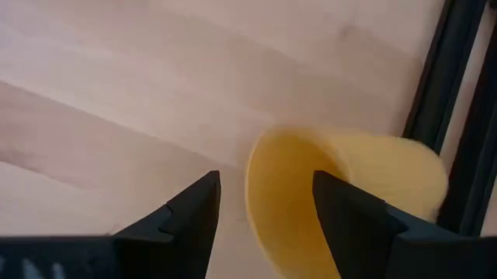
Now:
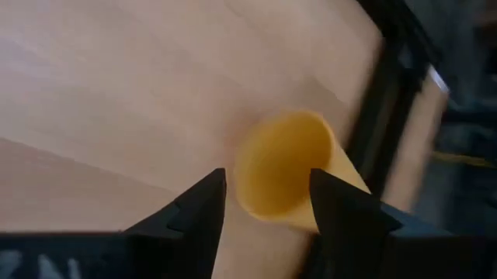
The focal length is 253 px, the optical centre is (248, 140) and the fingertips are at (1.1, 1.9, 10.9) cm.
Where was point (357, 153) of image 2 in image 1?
[431, 126]
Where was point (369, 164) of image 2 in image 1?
[452, 146]
